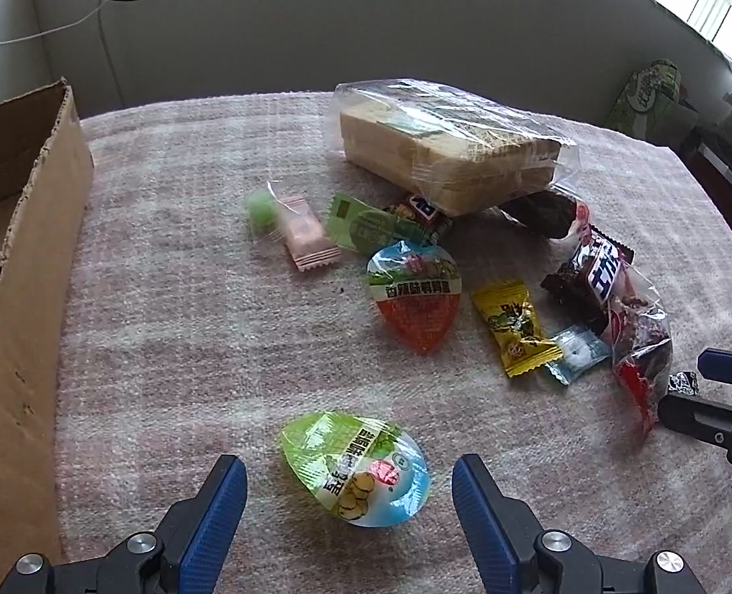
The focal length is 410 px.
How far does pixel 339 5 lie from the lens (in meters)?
0.519

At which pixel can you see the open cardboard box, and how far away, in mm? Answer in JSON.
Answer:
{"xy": [27, 313], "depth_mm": 105}

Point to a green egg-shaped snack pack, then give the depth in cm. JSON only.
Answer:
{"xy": [357, 470], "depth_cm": 11.4}

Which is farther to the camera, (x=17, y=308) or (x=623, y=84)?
(x=623, y=84)

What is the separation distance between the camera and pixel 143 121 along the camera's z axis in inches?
9.22

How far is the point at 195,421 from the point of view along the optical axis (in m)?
0.135

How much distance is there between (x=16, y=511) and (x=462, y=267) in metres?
0.207

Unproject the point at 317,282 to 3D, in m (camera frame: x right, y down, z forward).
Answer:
(-0.021, -0.006, 0.180)

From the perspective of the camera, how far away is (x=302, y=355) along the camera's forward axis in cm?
15.8

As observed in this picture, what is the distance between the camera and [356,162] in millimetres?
221

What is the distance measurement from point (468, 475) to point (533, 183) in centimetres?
14.8

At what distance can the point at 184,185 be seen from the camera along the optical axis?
20.4cm

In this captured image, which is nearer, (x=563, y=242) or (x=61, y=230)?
(x=61, y=230)

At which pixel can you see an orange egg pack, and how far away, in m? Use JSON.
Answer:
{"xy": [413, 297], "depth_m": 0.166}

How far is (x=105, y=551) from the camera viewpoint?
0.325 feet

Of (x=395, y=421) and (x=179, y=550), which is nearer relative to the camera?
(x=179, y=550)

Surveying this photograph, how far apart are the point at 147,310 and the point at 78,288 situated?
4.2 cm

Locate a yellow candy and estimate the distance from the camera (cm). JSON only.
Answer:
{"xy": [513, 330], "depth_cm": 17.2}

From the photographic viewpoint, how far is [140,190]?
0.197m

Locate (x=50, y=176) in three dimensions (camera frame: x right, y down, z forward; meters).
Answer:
(-0.127, -0.055, 0.126)

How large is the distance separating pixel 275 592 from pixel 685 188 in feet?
1.638
